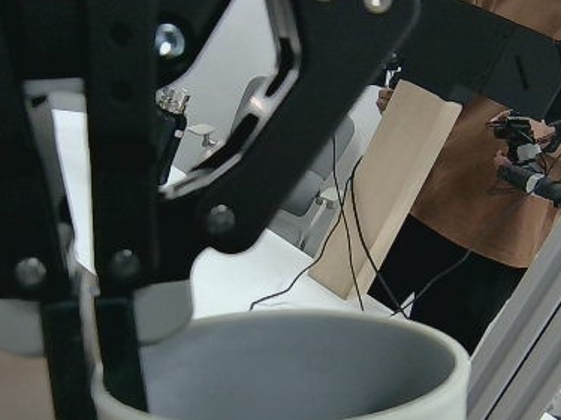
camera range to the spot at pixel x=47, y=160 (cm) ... 13.3
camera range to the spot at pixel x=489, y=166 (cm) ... 151.2
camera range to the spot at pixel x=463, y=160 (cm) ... 153.6
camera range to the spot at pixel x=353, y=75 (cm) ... 14.1
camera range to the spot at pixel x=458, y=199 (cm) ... 154.5
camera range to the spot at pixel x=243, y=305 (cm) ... 107.1
